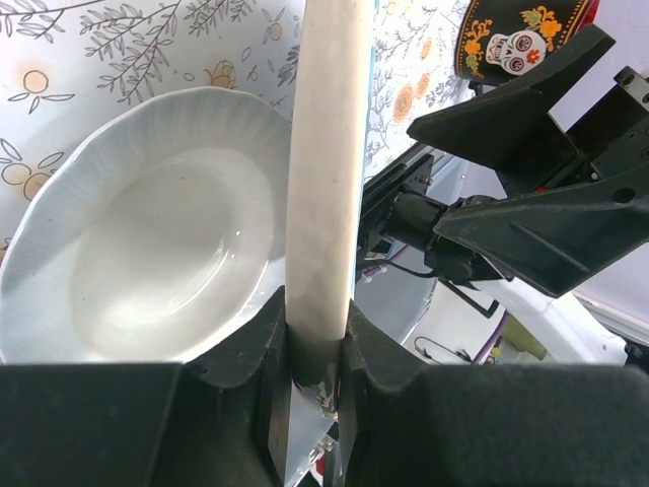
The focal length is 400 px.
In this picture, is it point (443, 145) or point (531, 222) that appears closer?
point (531, 222)

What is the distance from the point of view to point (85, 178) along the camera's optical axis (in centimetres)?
14.1

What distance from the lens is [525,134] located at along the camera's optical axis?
10.34 inches

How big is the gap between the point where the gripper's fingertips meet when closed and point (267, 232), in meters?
0.120

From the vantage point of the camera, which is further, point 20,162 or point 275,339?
point 20,162

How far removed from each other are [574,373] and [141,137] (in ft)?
0.520

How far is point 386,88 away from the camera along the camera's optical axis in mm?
361

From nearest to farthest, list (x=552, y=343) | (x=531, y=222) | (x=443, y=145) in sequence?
1. (x=531, y=222)
2. (x=443, y=145)
3. (x=552, y=343)

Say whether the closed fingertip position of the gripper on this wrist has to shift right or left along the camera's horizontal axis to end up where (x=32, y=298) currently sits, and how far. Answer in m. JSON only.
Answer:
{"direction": "left", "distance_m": 0.103}

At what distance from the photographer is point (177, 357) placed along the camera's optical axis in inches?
9.28

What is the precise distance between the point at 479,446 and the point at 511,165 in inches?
11.22

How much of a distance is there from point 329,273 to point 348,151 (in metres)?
0.026

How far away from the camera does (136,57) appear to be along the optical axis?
0.173 meters

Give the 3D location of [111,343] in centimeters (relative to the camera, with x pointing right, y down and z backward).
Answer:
(-10.6, 5.0, -20.3)

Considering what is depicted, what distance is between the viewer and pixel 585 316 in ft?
1.404

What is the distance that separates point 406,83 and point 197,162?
0.264 metres

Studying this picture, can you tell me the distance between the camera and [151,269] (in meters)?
0.232

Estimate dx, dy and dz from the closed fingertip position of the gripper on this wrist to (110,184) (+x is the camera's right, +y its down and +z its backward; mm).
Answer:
(-79, -43, -5)

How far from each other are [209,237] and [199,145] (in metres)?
0.087

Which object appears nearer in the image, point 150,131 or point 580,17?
point 150,131

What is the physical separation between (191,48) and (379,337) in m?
0.171

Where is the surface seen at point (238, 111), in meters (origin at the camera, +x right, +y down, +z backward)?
(-0.037, -0.064, -0.187)

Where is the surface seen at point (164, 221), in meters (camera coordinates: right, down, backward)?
(-0.086, -0.014, -0.225)

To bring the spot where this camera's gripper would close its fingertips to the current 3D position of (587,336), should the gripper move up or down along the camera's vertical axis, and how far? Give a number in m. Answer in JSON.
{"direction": "down", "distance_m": 0.078}

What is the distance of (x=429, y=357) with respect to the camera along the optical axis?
8.733ft

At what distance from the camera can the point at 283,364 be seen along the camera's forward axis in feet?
0.269

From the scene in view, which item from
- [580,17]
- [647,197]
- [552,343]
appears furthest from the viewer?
[552,343]
